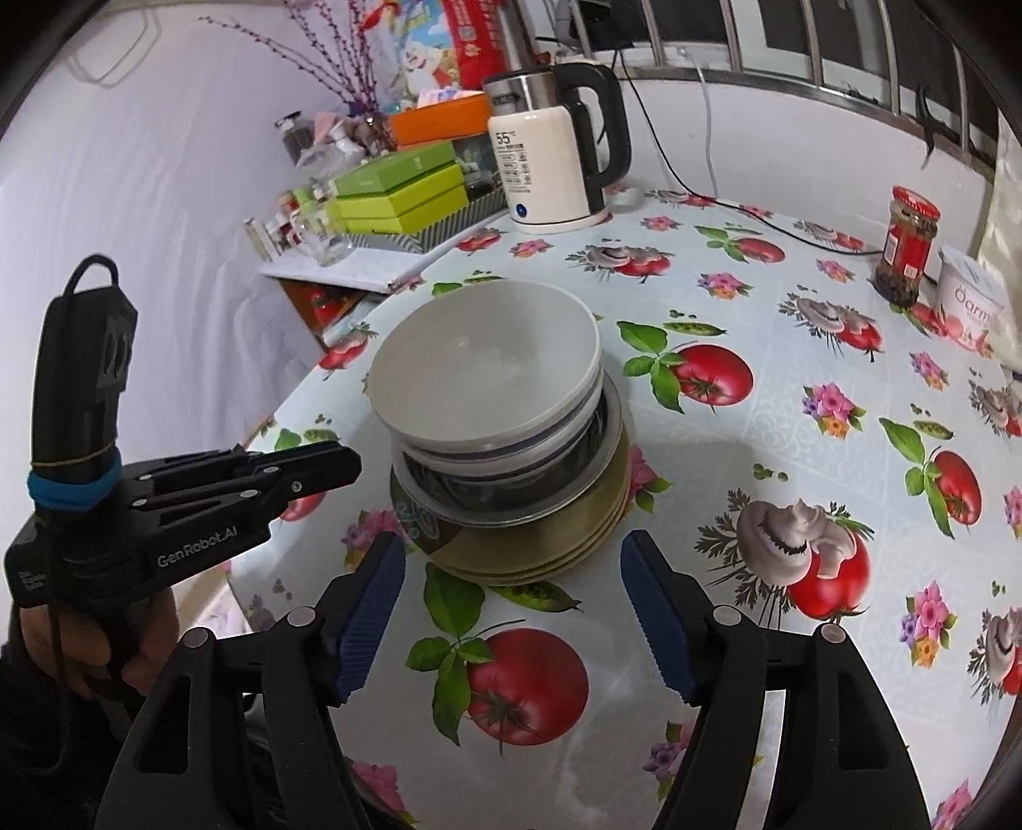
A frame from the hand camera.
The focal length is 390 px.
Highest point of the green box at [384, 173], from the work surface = 149mm
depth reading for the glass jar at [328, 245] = 668mm
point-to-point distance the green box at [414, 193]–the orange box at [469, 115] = 196mm
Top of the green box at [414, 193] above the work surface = 102mm
